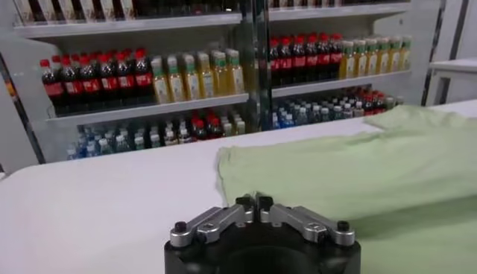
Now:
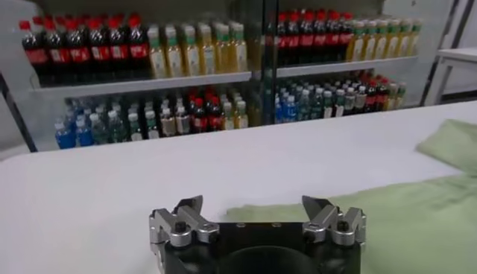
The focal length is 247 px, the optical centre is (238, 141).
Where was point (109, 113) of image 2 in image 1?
[117, 137]
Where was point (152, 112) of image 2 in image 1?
[157, 136]
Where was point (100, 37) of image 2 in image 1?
[109, 69]
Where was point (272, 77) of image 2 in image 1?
[268, 97]
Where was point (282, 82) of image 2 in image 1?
[280, 102]
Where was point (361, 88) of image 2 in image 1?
[357, 103]
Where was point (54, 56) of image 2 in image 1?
[69, 88]
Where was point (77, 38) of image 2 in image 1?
[89, 71]
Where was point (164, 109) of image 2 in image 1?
[168, 132]
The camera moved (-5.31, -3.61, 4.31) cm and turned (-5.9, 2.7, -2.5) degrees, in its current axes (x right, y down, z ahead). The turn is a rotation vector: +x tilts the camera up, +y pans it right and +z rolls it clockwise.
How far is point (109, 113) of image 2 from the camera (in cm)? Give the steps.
Match in image 1: (117, 137)
Lens distortion: small
Without the rotation = (117, 137) rotated by (5.9, -2.7, 2.5) degrees = (102, 105)
Disparity in y = 105 - 113 = -8 px, too small to triangulate
Depth by eye ≈ 107.7 cm
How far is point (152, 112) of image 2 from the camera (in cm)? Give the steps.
Match in image 1: (157, 136)
Lens distortion: small
Without the rotation = (157, 136) rotated by (5.9, -2.7, 2.5) degrees = (144, 106)
Disparity in x = 144 - 152 = -8 px, too small to triangulate
Depth by eye ≈ 112.4 cm
